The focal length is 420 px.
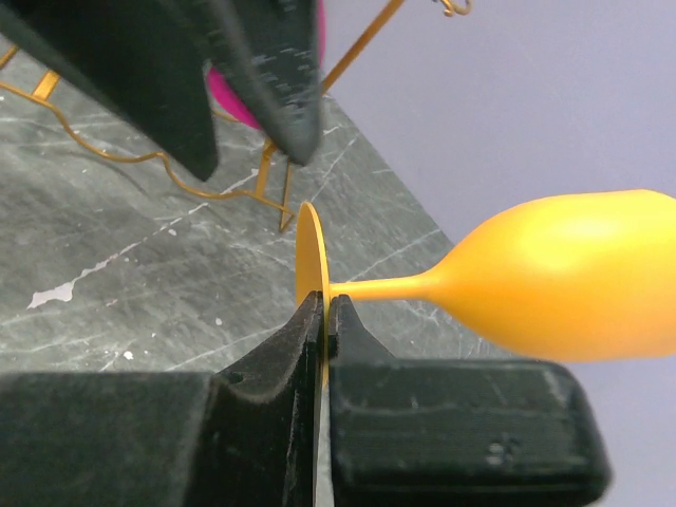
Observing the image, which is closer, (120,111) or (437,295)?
(120,111)

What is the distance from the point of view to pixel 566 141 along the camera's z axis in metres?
0.633

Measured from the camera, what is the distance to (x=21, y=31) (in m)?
0.122

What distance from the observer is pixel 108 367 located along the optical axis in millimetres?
363

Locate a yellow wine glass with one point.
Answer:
[581,277]

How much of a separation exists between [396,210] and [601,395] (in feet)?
1.567

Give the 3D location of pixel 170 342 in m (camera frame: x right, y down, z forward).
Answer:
(-0.172, 0.090, 0.405)

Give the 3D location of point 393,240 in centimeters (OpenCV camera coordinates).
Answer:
(8.0, -1.7, 70.4)

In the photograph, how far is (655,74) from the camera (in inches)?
21.39

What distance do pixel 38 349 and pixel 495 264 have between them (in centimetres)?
36.5

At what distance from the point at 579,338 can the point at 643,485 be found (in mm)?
554

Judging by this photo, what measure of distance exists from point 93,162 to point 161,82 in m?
0.358

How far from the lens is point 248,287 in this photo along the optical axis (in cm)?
48.9

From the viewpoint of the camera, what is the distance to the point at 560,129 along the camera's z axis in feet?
2.068

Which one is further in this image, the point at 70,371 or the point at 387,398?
the point at 70,371

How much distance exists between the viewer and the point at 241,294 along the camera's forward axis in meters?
0.479

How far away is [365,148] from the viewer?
776 millimetres

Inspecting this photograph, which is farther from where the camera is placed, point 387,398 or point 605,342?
point 605,342
